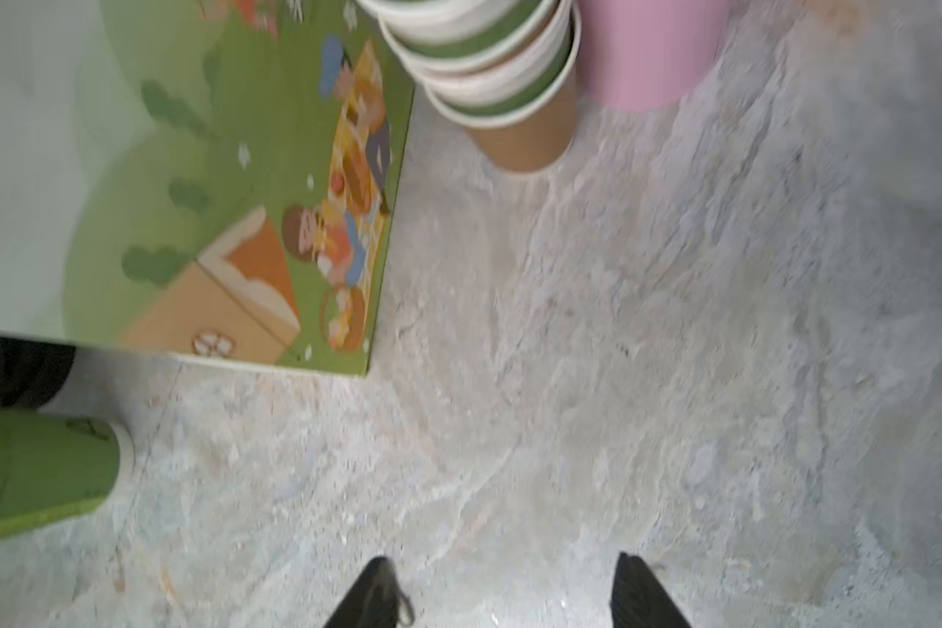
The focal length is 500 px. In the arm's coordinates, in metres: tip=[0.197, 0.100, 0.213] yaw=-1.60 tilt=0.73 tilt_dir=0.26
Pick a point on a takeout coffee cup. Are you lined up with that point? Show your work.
Takeout coffee cup: at (36, 470)
Where the gripper would land if lowered straight down: (585, 474)
Error right in the picture ~ -0.331 m
Error up in the picture ~ 0.002 m
Picture right, in the arm's axes = (cos(yaw), sin(yaw)) = (cos(-1.60), sin(-1.60)) = (-0.029, -1.000)
Picture up, in the arm's axes = (-sin(yaw), cos(yaw)) = (1.000, -0.029)
Move = error right * picture right + error up * picture up = -0.331 * (-0.029, -1.000) + 0.002 * (1.000, -0.029) = (0.012, 0.331) m
Target = tip + move = (0.197, 0.100) + (0.012, 0.331) = (0.209, 0.431) m
Distance to move = sqrt(0.012**2 + 0.331**2) = 0.331 m
Lined up (within 0.02 m)? 0.331 >= 0.02, so no
